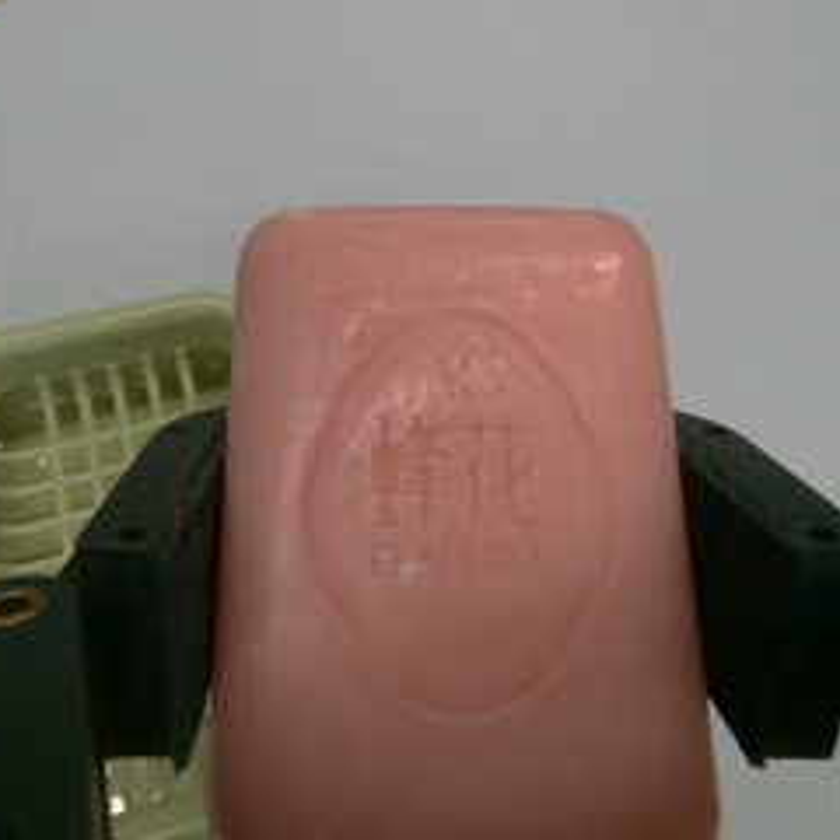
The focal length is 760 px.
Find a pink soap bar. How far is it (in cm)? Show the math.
Location: (456, 666)
Endpoints: (225, 525), (684, 525)
Span in pixels = 684 − 225 = 459 px
Physical span ≈ 4.9 cm
Distance from the camera = focal length × physical span ÷ span in pixels = 760 × 4.9 ÷ 459 = 8.1 cm
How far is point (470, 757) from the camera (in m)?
0.072
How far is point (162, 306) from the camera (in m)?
0.189
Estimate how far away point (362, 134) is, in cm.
26.6
